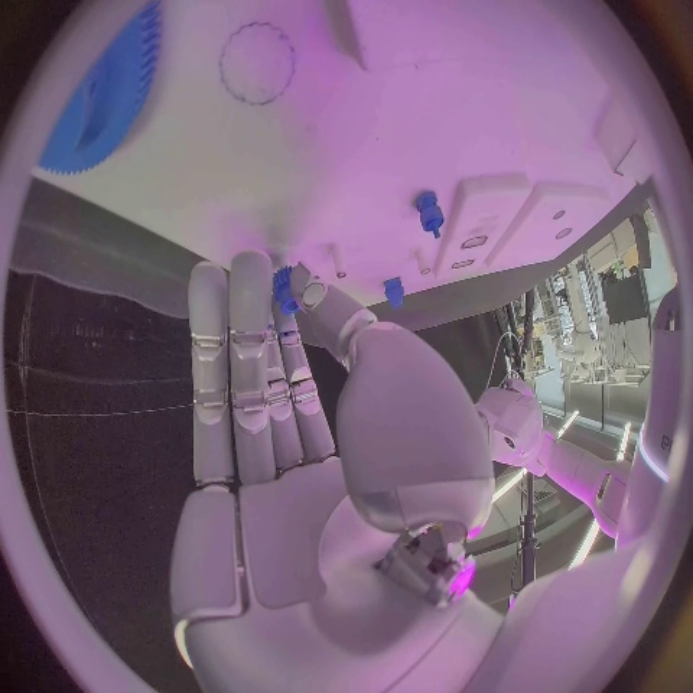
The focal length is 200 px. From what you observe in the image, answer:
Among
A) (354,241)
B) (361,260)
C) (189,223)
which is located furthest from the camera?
(361,260)

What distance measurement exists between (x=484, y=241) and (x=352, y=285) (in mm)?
134

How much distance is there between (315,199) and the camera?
92mm

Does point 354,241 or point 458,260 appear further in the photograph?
point 458,260

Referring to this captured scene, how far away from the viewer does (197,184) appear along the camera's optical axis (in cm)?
6.1

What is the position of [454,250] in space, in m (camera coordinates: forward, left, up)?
(0.144, -0.099, 0.067)

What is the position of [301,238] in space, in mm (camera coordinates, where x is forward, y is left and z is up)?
(119, 26, 57)

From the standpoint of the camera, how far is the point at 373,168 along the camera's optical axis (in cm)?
7.8

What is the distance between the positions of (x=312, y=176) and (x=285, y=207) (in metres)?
0.021

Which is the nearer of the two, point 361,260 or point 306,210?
point 306,210

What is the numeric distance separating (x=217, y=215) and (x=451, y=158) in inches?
4.84

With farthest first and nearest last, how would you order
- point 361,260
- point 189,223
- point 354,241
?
point 361,260
point 354,241
point 189,223

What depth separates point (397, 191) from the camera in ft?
0.306

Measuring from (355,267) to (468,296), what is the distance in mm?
281

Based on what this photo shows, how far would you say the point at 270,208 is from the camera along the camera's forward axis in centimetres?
9.0

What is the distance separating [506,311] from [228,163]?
918 mm

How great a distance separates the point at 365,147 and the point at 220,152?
0.061m

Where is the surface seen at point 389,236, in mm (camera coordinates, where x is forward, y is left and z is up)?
(132, -36, 65)

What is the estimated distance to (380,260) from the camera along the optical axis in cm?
16.5

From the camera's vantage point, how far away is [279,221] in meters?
0.100

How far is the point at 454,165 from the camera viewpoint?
0.075 metres

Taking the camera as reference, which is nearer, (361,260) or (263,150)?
(263,150)

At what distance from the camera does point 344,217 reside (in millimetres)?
108
